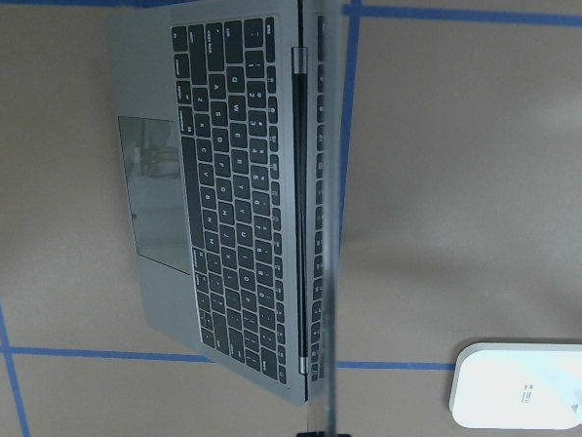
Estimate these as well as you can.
**Taking the surface at x=290, y=4 as the reference, how far behind it is the surface at x=477, y=221 in depth?**
189mm

**What's the depth to the surface at x=141, y=399?**
552mm

**Tell me the distance from the camera to the surface at x=278, y=427.**
560mm

**Please tell me whether the surface at x=232, y=128 or the surface at x=361, y=357 is farther from the camera.**
the surface at x=361, y=357

**Find the depth of the surface at x=166, y=416.**
560mm

